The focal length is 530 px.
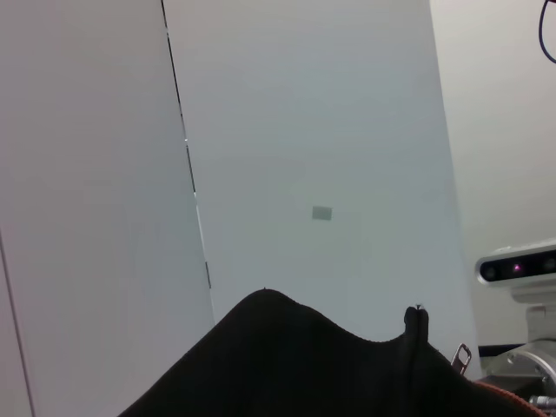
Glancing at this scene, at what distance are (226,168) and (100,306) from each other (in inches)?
13.60

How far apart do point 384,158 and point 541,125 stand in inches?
47.25

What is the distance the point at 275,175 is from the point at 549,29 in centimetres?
132.1

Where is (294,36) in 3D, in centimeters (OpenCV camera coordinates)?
(3.4, -27.5, 83.4)

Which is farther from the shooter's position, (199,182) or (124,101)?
(199,182)

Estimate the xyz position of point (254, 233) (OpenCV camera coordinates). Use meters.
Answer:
(-0.030, 0.037, 0.871)

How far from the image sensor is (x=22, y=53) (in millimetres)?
542

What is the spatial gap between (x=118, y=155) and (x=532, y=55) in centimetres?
155.0

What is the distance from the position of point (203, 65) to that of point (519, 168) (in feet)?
4.32

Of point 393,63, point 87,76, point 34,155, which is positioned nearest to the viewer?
point 34,155

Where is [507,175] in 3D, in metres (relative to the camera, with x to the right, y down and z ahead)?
(0.792, -0.119, 1.796)

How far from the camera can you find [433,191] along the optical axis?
31.68 inches

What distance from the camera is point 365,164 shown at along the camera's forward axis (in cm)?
82.3

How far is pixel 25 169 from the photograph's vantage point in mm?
522

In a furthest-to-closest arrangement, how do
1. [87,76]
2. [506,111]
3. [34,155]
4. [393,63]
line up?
[506,111], [393,63], [87,76], [34,155]

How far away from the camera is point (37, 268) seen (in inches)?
20.37

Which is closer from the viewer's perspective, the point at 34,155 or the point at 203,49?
the point at 34,155

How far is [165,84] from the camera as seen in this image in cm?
84.6

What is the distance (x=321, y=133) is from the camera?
83.5 cm

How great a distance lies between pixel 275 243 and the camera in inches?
34.00

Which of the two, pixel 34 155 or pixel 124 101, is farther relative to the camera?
pixel 124 101

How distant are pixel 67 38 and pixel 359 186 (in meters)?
0.46

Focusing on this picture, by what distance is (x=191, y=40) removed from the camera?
87.2 cm
